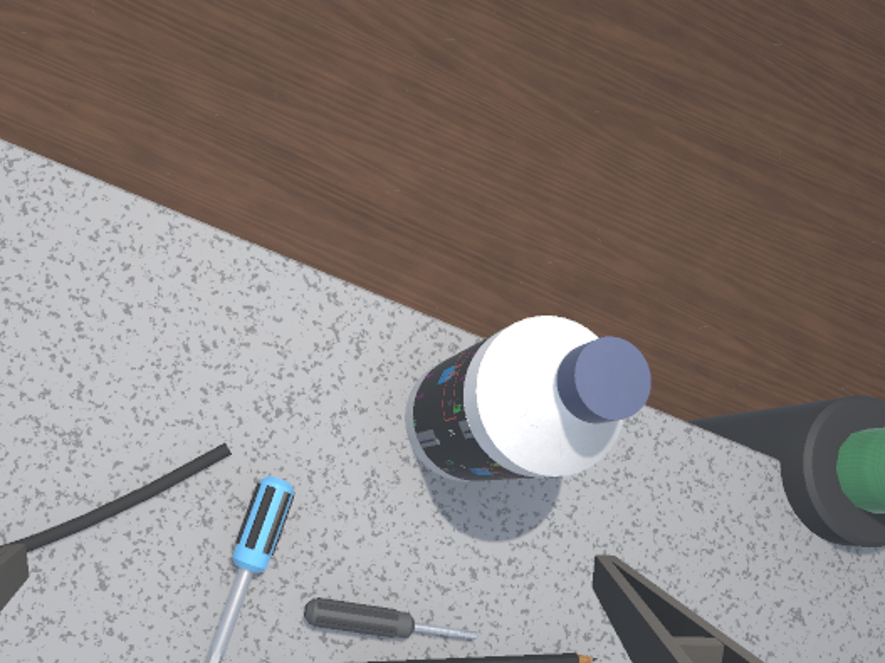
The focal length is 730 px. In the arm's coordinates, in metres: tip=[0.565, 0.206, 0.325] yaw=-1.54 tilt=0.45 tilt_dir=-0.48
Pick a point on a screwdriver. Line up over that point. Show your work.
Screwdriver: at (252, 554)
Where the gripper would land: (234, 521)
Error right in the picture ≈ 0.009 m
Error up in the picture ≈ -0.015 m
Picture right, in the arm's axes = (cos(yaw), sin(yaw)) = (cos(-1.54), sin(-1.54)) = (0.031, -1.000)
Picture up, in the arm's axes = (-sin(yaw), cos(yaw)) = (1.000, 0.031)
Move = error right * picture right + error up * picture up = 0.009 * (0.031, -1.000) + (-0.015) * (1.000, 0.031) = (-0.015, -0.009) m
New position = tip + move = (0.565, 0.206) + (-0.015, -0.009) = (0.550, 0.197) m
Length of the move = sqrt((-0.015)^2 + (-0.009)^2) = 0.017 m
Lined up before moving (within 0.02 m)? 0.017 < 0.02, so yes
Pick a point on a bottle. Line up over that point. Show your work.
Bottle: at (526, 401)
Where the gripper would land: (234, 521)
Error right in the picture ≈ 0.103 m
Error up in the picture ≈ 0.050 m
Picture right, in the arm's axes = (cos(yaw), sin(yaw)) = (cos(-1.54), sin(-1.54)) = (0.031, -1.000)
Picture up, in the arm's axes = (-sin(yaw), cos(yaw)) = (1.000, 0.031)
Move = error right * picture right + error up * picture up = 0.103 * (0.031, -1.000) + 0.050 * (1.000, 0.031) = (0.053, -0.101) m
New position = tip + move = (0.565, 0.206) + (0.053, -0.101) = (0.618, 0.105) m
Length of the move = sqrt(0.053^2 + (-0.101)^2) = 0.114 m
Lined up before moving (within 0.02 m)? 0.114 >= 0.02, so no
